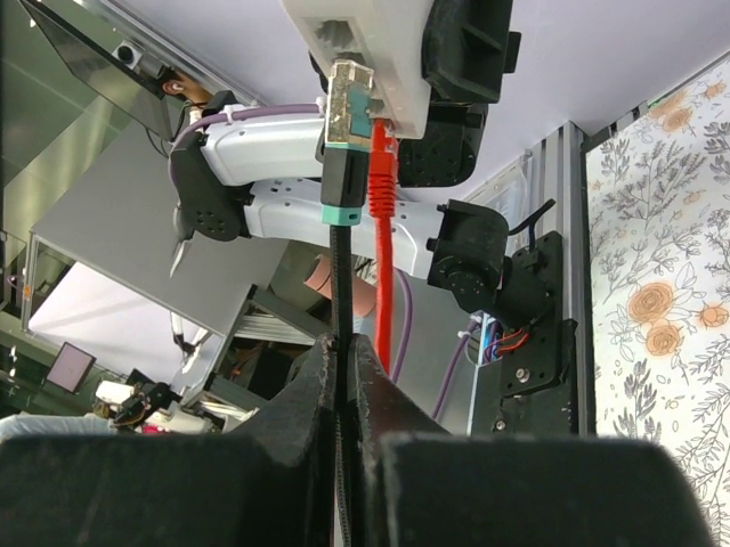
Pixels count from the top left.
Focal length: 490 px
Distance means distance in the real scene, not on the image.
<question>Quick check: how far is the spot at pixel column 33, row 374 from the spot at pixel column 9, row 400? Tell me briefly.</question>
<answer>approx 0.322 meters</answer>
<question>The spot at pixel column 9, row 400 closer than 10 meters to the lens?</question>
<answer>Yep</answer>
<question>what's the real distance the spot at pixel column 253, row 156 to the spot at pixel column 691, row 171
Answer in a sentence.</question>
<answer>I'd say 0.404 meters.</answer>
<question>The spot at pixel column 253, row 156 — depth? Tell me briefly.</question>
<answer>Somewhere near 0.436 meters.</answer>
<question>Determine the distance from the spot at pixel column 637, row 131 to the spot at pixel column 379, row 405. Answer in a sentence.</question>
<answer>I get 0.595 meters.</answer>
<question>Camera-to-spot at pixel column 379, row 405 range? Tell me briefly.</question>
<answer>Depth: 0.088 meters.</answer>
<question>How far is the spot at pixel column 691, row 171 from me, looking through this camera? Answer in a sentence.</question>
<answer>It's about 0.467 meters away.</answer>
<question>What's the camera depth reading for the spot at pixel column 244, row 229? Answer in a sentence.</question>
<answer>I'd estimate 0.516 meters.</answer>
